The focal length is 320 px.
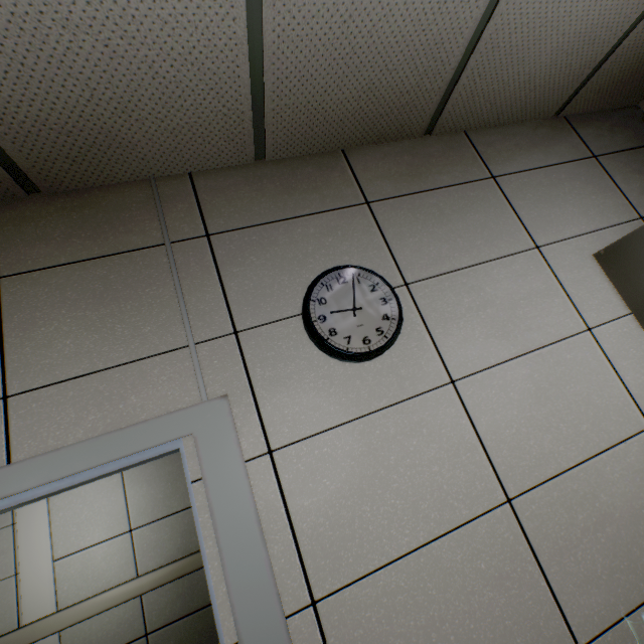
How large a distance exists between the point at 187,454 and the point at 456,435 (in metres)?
1.04

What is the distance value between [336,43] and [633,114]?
7.98 feet

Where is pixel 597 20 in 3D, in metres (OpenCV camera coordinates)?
(1.34, -1.47, 1.57)

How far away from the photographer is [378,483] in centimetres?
121

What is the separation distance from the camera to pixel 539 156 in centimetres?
199

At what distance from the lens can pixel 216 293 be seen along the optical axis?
1.38m

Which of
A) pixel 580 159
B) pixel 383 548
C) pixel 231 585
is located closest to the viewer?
pixel 231 585

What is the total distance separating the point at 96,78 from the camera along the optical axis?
1.10m

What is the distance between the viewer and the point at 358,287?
4.68 ft

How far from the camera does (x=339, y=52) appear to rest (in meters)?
1.30

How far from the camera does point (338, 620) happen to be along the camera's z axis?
105 cm

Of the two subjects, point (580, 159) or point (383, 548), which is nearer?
point (383, 548)

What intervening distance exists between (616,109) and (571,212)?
118cm

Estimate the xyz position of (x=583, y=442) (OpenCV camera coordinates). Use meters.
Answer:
(1.12, 0.52, 1.38)

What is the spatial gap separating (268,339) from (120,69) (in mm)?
1074

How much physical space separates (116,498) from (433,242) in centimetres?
437

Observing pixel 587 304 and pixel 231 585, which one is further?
pixel 587 304

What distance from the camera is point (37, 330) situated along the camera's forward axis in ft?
4.02

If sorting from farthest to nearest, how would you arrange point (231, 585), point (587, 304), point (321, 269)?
1. point (587, 304)
2. point (321, 269)
3. point (231, 585)

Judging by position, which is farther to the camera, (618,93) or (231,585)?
(618,93)

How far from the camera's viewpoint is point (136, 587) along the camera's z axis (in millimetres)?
3441

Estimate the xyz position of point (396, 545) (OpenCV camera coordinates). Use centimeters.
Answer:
(27, 80, 115)

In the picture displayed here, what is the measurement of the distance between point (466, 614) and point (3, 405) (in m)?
1.76
